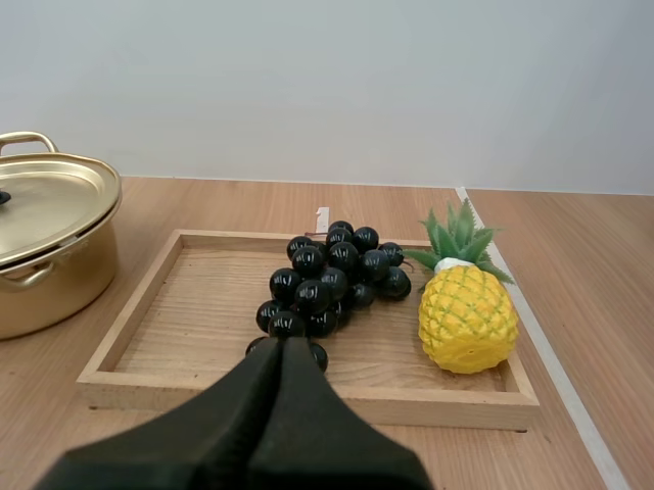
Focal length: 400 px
pixel [470, 64] camera range: 0.399 m
nearer item, pixel [168, 109] vs the wooden tray at [204, 326]: the wooden tray at [204, 326]
camera depth of the golden pot at [46, 246]: 0.242 m
pixel [181, 188] camera depth: 0.463 m
farthest of pixel [191, 376] and pixel [408, 125]: pixel [408, 125]
measured distance the small yellow pineapple at [466, 306] to the wooden tray at [204, 326]: 0.175 m
